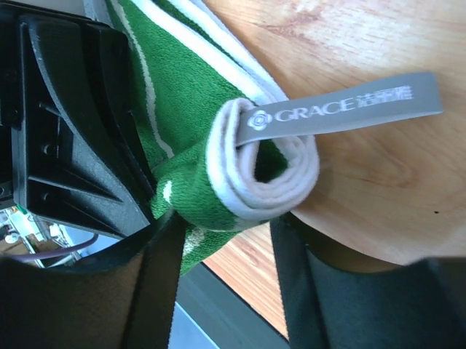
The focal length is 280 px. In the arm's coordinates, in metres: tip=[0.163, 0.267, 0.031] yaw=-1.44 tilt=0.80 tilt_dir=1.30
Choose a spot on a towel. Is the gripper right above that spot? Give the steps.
Towel: at (194, 76)
Where the gripper would land: (227, 211)
Error right in the picture ≈ -0.021 m
Error up in the picture ≈ 0.066 m
Picture right, in the arm's axes = (cos(yaw), sin(yaw)) = (cos(-1.44), sin(-1.44)) = (0.130, -0.991)
Picture up, in the arm's axes = (-sin(yaw), cos(yaw)) = (0.991, 0.130)
Move = error right × picture right + error up × picture up = -0.021 × (0.130, -0.991) + 0.066 × (0.991, 0.130) = (0.063, 0.029) m
New position = tip + move = (0.163, 0.267) + (0.063, 0.029) = (0.226, 0.296) m
Distance to move = √(0.063² + 0.029²) = 0.069 m
Lined up (within 0.02 m)? 0.069 ≥ 0.02, so no
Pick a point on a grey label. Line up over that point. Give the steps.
Grey label: at (406, 96)
Where the gripper would land: (227, 211)
Error right in the picture ≈ 0.062 m
Error up in the picture ≈ 0.073 m
Picture right, in the arm's axes = (cos(yaw), sin(yaw)) = (cos(-1.44), sin(-1.44)) = (0.130, -0.991)
Picture up, in the arm's axes = (-sin(yaw), cos(yaw)) = (0.991, 0.130)
Move = error right × picture right + error up × picture up = 0.062 × (0.130, -0.991) + 0.073 × (0.991, 0.130) = (0.080, -0.052) m
New position = tip + move = (0.163, 0.267) + (0.080, -0.052) = (0.243, 0.215) m
Distance to move = √(0.080² + (-0.052)²) = 0.095 m
Lined up before the move (within 0.02 m)? 0.095 ≥ 0.02, so no
